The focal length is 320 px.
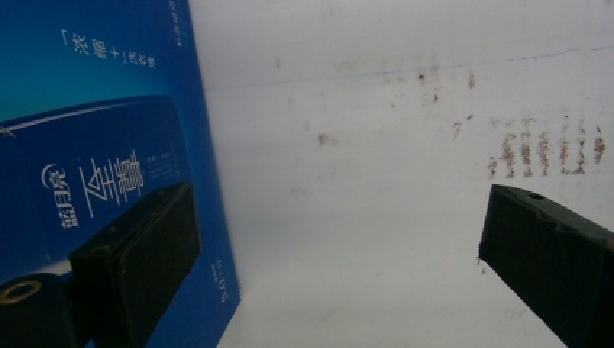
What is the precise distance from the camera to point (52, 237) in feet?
0.31

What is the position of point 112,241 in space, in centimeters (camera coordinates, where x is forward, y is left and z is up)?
(6.3, 4.0, -1.4)

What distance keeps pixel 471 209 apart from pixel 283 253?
0.461ft

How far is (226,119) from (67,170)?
0.13m

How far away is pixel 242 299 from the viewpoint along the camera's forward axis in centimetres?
25.5

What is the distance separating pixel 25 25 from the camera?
0.09 m

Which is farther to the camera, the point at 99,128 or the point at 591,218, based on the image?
the point at 591,218

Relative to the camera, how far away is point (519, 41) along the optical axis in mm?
194

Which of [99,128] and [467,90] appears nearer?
[99,128]

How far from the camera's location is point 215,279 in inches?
8.27

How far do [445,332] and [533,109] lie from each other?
176 mm

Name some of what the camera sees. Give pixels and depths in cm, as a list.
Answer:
- blue carton [93, 145]: 11.4 cm

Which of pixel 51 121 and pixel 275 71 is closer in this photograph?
pixel 51 121

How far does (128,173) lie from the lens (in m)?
0.13

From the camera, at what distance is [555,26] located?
0.19 meters

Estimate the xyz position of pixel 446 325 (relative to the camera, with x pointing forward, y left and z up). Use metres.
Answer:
(0.243, -0.109, -0.117)

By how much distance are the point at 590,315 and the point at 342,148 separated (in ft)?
0.55

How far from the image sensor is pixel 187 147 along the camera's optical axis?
188 millimetres
